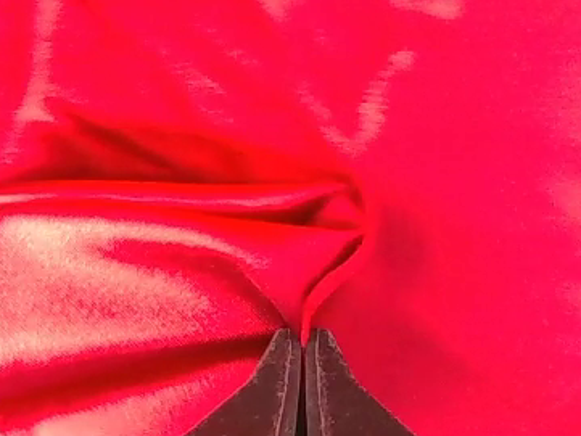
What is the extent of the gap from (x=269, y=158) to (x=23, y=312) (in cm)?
7.1

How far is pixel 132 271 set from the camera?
0.499 ft

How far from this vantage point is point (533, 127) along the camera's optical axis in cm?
13.9

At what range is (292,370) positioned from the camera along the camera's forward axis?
0.370 ft

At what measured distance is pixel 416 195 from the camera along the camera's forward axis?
147mm

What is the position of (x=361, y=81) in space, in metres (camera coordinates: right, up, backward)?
(0.016, 0.031, -0.146)

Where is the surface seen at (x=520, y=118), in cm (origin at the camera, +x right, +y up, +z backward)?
(5.1, 2.2, -13.9)

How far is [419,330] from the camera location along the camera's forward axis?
0.499ft

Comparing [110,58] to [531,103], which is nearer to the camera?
[531,103]

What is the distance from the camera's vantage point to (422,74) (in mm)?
142

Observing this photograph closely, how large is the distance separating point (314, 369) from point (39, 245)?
0.081 meters

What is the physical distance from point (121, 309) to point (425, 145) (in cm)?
8.1

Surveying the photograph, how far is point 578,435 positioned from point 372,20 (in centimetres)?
10.9

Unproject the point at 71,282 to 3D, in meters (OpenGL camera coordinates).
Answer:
(-0.053, -0.016, -0.154)

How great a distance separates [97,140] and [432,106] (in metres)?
0.083

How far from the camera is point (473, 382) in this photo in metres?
0.152

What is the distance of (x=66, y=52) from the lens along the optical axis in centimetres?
16.2

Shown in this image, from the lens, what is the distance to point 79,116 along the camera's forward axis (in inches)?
6.35
